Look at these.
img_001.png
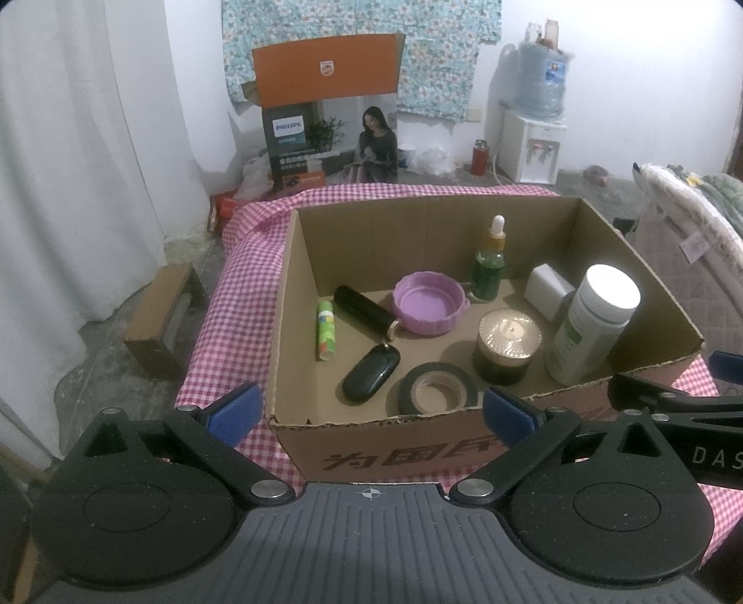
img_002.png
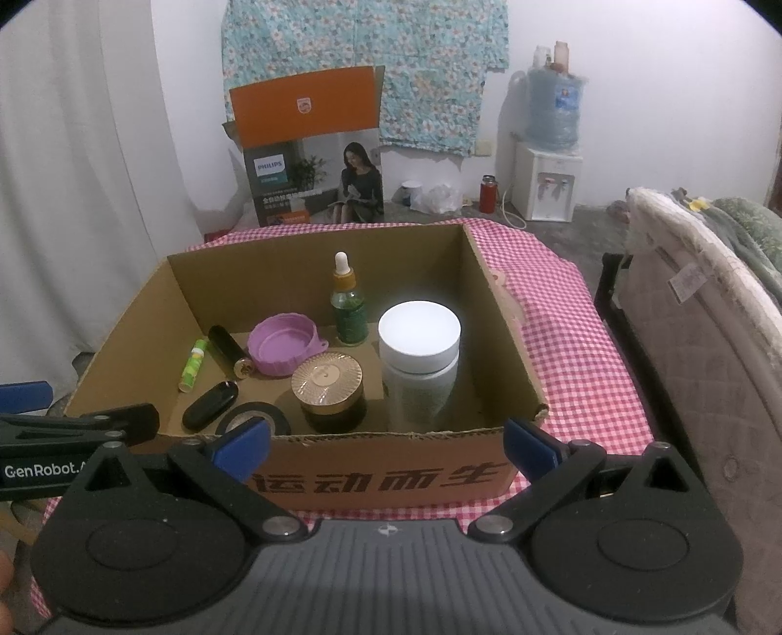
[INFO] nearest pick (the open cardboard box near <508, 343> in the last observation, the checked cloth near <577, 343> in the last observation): The open cardboard box
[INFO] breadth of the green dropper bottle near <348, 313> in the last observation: 1 in
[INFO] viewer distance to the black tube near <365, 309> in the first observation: 13 in
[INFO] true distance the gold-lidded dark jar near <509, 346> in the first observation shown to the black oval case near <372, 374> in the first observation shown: 5 in
